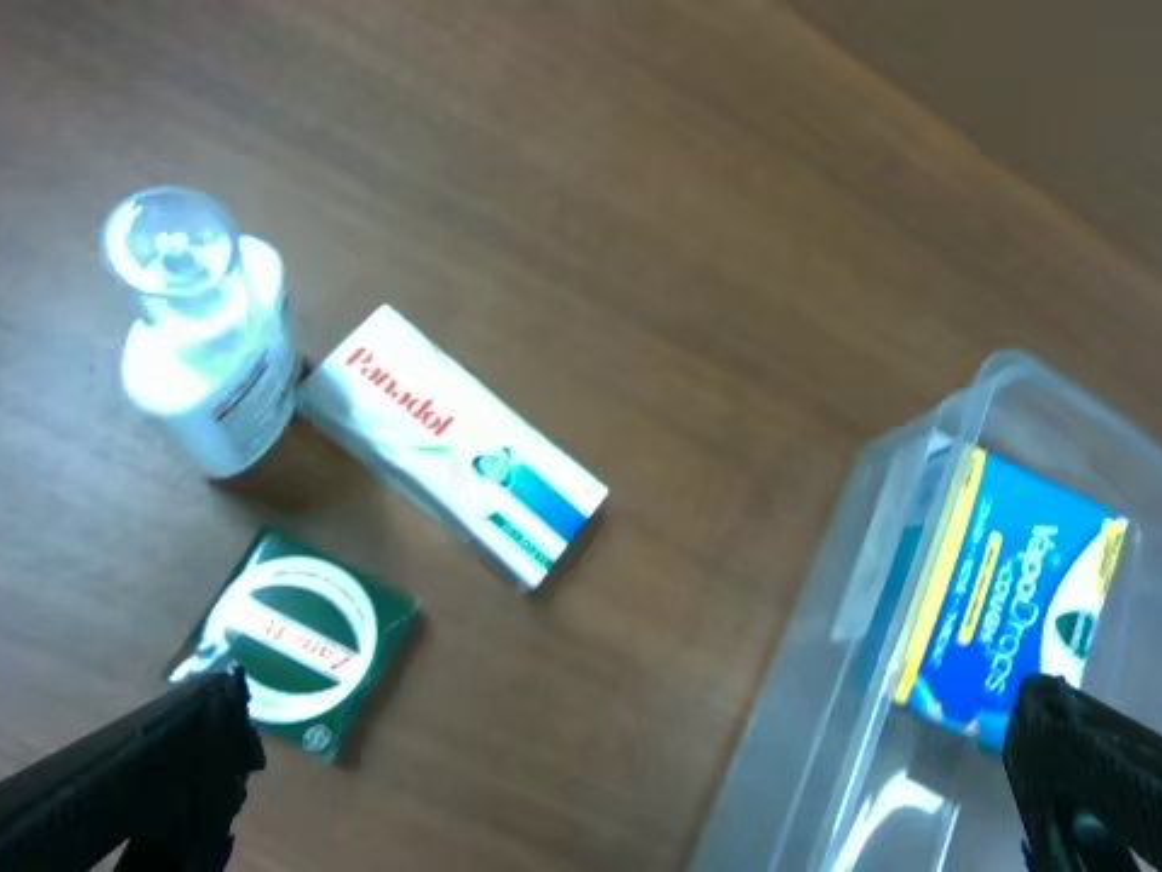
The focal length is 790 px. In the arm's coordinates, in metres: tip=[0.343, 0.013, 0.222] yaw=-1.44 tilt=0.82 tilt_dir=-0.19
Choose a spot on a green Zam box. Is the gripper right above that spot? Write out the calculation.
Green Zam box: at (306, 621)
Where the gripper would land: (433, 695)
Error right in the picture ~ -0.048 m
Error up in the picture ~ 0.024 m
Picture right, in the arm's axes = (cos(yaw), sin(yaw)) = (cos(-1.44), sin(-1.44)) = (0.130, -0.991)
Picture up, in the arm's axes = (-sin(yaw), cos(yaw)) = (0.991, 0.130)
Move = error right * picture right + error up * picture up = -0.048 * (0.130, -0.991) + 0.024 * (0.991, 0.130) = (0.018, 0.051) m
Goal = tip + move = (0.343, 0.013) + (0.018, 0.051) = (0.361, 0.064) m
Length of the move = sqrt(0.018**2 + 0.051**2) = 0.054 m
Lined up (within 0.02 m)? 0.054 >= 0.02, so no
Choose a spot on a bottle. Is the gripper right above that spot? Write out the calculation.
Bottle: at (209, 362)
Where the gripper would land: (433, 695)
Error right in the picture ~ -0.079 m
Error up in the picture ~ 0.088 m
Picture right, in the arm's axes = (cos(yaw), sin(yaw)) = (cos(-1.44), sin(-1.44)) = (0.130, -0.991)
Picture up, in the arm's axes = (-sin(yaw), cos(yaw)) = (0.991, 0.130)
Move = error right * picture right + error up * picture up = -0.079 * (0.130, -0.991) + 0.088 * (0.991, 0.130) = (0.077, 0.090) m
Goal = tip + move = (0.343, 0.013) + (0.077, 0.090) = (0.420, 0.103) m
Length of the move = sqrt(0.077**2 + 0.090**2) = 0.118 m
Lined up (within 0.02 m)? 0.118 >= 0.02, so no
